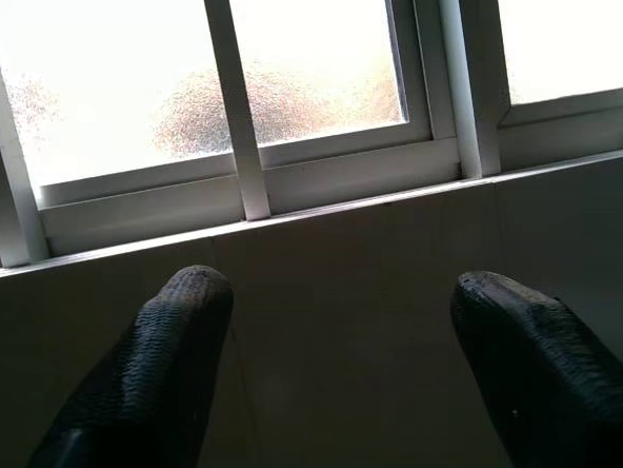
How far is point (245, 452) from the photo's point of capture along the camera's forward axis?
272 mm

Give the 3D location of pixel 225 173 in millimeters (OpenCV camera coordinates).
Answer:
(-68, -48, 341)

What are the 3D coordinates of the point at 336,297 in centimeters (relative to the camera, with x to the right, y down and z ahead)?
(1.5, 4.1, 27.2)

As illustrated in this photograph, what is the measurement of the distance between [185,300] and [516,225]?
0.266m

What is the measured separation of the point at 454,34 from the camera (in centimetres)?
33.9

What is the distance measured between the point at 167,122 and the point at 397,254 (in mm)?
209

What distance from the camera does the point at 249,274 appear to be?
0.865 feet

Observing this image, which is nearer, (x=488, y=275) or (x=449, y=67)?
(x=488, y=275)

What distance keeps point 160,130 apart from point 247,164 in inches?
3.43

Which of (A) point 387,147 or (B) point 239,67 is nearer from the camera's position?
(B) point 239,67

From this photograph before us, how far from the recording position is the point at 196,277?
0.090 m

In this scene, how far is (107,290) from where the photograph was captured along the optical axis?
252 mm

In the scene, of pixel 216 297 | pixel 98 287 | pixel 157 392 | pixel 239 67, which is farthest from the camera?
pixel 239 67

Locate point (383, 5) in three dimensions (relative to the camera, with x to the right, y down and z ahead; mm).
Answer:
(61, -192, 362)

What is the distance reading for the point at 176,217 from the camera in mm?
333

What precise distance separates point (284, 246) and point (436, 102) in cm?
19.4

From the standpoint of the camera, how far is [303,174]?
0.347m

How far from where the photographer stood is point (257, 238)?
0.863 ft

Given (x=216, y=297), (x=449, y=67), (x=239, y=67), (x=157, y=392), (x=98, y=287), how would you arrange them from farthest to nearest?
(x=449, y=67) → (x=239, y=67) → (x=98, y=287) → (x=216, y=297) → (x=157, y=392)

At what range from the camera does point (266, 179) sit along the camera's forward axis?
1.123ft

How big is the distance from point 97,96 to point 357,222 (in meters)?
0.227

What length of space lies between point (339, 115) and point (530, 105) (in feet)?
0.554

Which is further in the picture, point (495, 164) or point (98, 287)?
point (495, 164)
